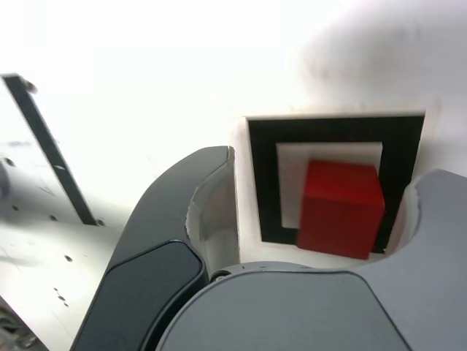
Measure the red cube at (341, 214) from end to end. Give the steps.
Physical size ~ 5.4 cm
Endpoints: (336, 253), (349, 164)
Apparent size = sqrt((349 - 336)**2 + (253 - 164)**2) = 90 px
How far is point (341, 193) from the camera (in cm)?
15.1
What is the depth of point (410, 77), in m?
0.142
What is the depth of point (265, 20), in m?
0.147
